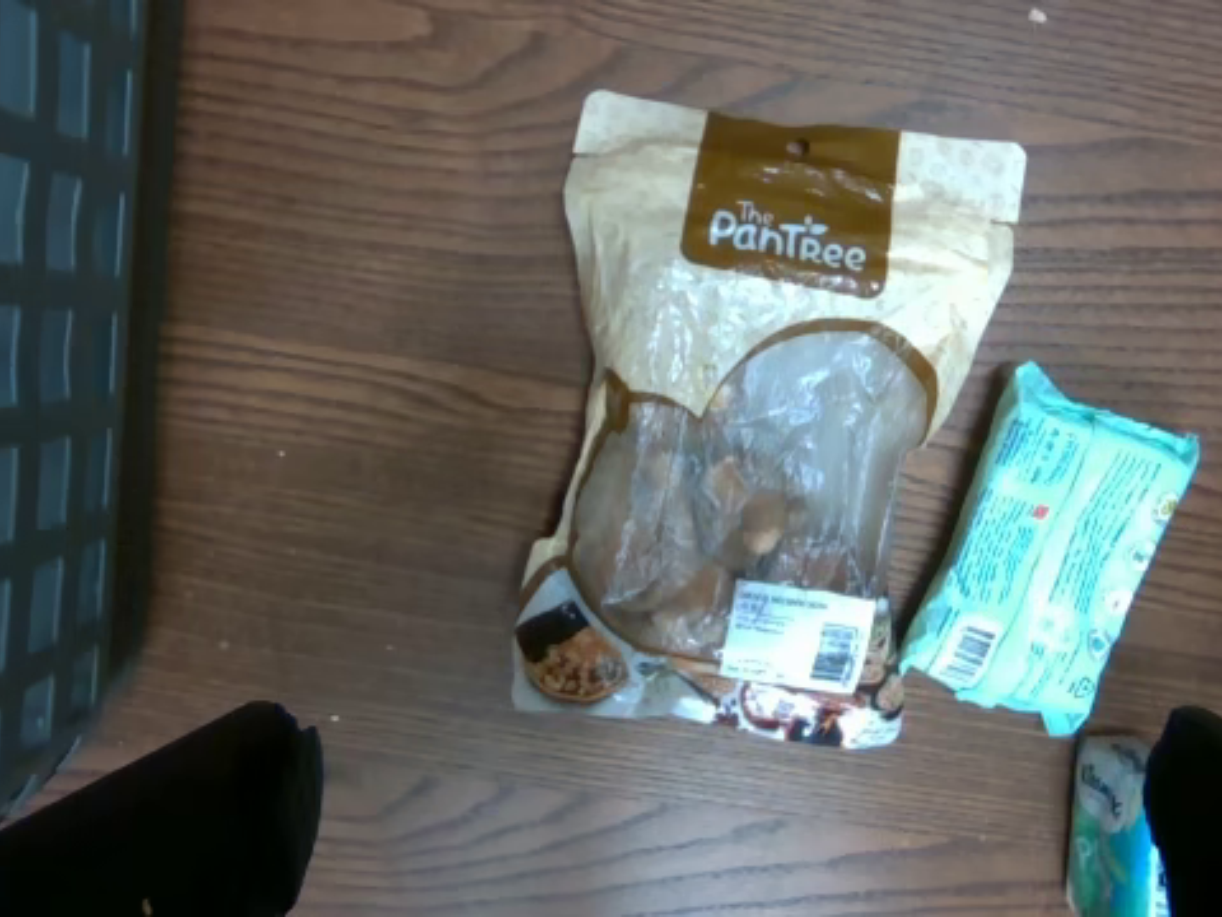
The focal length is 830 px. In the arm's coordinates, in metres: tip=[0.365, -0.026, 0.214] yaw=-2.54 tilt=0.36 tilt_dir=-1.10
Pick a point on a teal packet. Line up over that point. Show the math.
Teal packet: at (1085, 472)
Spot straight below the gripper: (677, 500)
Gap right in the picture: about 0.144 m
Gap up in the picture: about 0.010 m
Picture right, in the arm's axes = (cos(yaw), sin(yaw)) = (cos(-2.54), sin(-2.54)) = (-0.824, -0.566)
Picture up, in the arm's axes = (-sin(yaw), cos(yaw)) = (0.566, -0.824)
Move = gap right * picture right + gap up * picture up = 0.144 * (-0.824, -0.566) + 0.010 * (0.566, -0.824) = (-0.113, -0.090) m
Target = tip + move = (0.365, -0.026) + (-0.113, -0.090) = (0.252, -0.116) m
Distance to move = sqrt((-0.113)^2 + (-0.090)^2) = 0.144 m
Already lined up (within 0.02 m)? 0.144 >= 0.02, so no
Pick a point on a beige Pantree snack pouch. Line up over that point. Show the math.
Beige Pantree snack pouch: at (795, 250)
Spot straight below the gripper: (677, 500)
Gap right in the picture: about 0.039 m
Gap up in the picture: about 0.085 m
Picture right, in the arm's axes = (cos(yaw), sin(yaw)) = (cos(-2.54), sin(-2.54)) = (-0.824, -0.566)
Picture up, in the arm's axes = (-sin(yaw), cos(yaw)) = (0.566, -0.824)
Move = gap right * picture right + gap up * picture up = 0.039 * (-0.824, -0.566) + 0.085 * (0.566, -0.824) = (0.016, -0.092) m
Target = tip + move = (0.365, -0.026) + (0.016, -0.092) = (0.381, -0.118) m
Distance to move = sqrt(0.016^2 + (-0.092)^2) = 0.093 m
Already lined up (within 0.02 m)? 0.093 >= 0.02, so no
